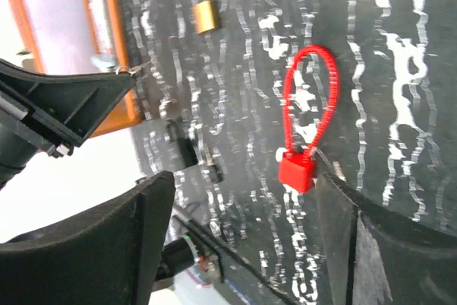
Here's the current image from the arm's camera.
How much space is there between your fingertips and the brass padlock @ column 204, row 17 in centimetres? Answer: 27.7
